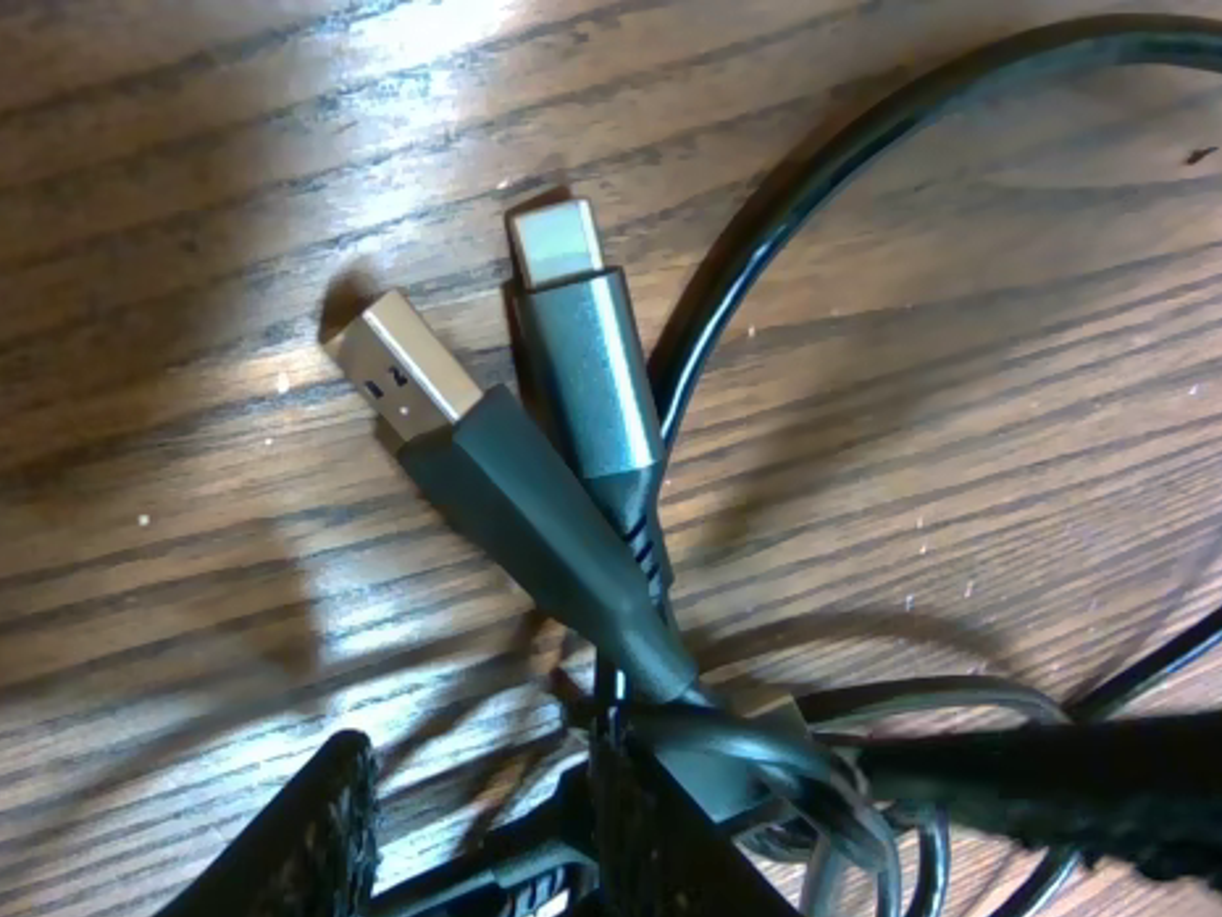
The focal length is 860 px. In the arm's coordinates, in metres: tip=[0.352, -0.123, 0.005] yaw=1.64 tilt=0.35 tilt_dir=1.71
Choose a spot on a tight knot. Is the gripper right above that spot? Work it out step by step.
Tight knot: pixel (613, 660)
Spot straight below the gripper: (446, 691)
Gap right in the image: about 0.015 m
Gap up in the image: about 0.013 m
Image right, in the arm's axes = (cos(yaw), sin(yaw)) = (cos(1.64), sin(1.64)) = (-0.069, 0.998)
Image up, in the arm's axes = (-sin(yaw), cos(yaw)) = (-0.998, -0.069)
Move = gap right * image right + gap up * image up = 0.015 * (-0.069, 0.998) + 0.013 * (-0.998, -0.069) = (-0.014, 0.014) m
Target = tip + move = (0.352, -0.123) + (-0.014, 0.014) = (0.338, -0.109) m
Length of the move = sqrt((-0.014)^2 + 0.014^2) = 0.01980 m
Lined up (within 0.02 m)? 0.01980 < 0.02, so yes
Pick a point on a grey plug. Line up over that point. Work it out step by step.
Grey plug: pixel (579, 329)
Spot straight below the gripper: (446, 691)
Gap right in the image: about 0.013 m
Gap up in the image: about 0.047 m
Image right, in the arm's axes = (cos(yaw), sin(yaw)) = (cos(1.64), sin(1.64)) = (-0.069, 0.998)
Image up, in the arm's axes = (-sin(yaw), cos(yaw)) = (-0.998, -0.069)
Move = gap right * image right + gap up * image up = 0.013 * (-0.069, 0.998) + 0.047 * (-0.998, -0.069) = (-0.048, 0.010) m
Target = tip + move = (0.352, -0.123) + (-0.048, 0.010) = (0.304, -0.113) m
Length of the move = sqrt((-0.048)^2 + 0.010^2) = 0.049 m
Lined up before moving (within 0.02 m)? 0.049 >= 0.02, so no
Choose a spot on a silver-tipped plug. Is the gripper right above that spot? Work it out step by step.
Silver-tipped plug: pixel (395, 361)
Spot straight below the gripper: (446, 691)
Gap right in the image: about -0.007 m
Gap up in the image: about 0.047 m
Image right, in the arm's axes = (cos(yaw), sin(yaw)) = (cos(1.64), sin(1.64)) = (-0.069, 0.998)
Image up, in the arm's axes = (-sin(yaw), cos(yaw)) = (-0.998, -0.069)
Move = gap right * image right + gap up * image up = -0.007 * (-0.069, 0.998) + 0.047 * (-0.998, -0.069) = (-0.046, -0.010) m
Target = tip + move = (0.352, -0.123) + (-0.046, -0.010) = (0.306, -0.133) m
Length of the move = sqrt((-0.046)^2 + (-0.010)^2) = 0.047 m
Lined up (within 0.02 m)? 0.047 >= 0.02, so no
